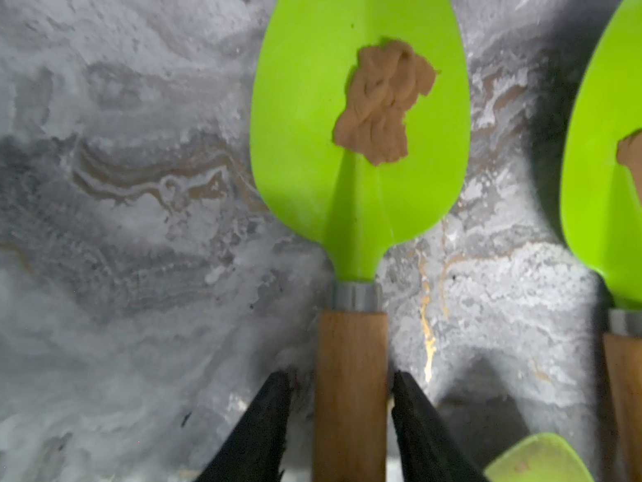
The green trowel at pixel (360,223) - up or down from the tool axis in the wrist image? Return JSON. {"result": "up"}
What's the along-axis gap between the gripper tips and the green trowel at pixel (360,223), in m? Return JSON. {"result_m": 0.02}
